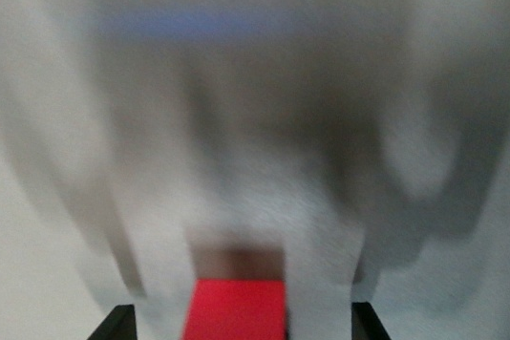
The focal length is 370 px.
Prompt: Determine how far the end effector tips are from the red cube located at column 235, row 337.
Response: 30 mm

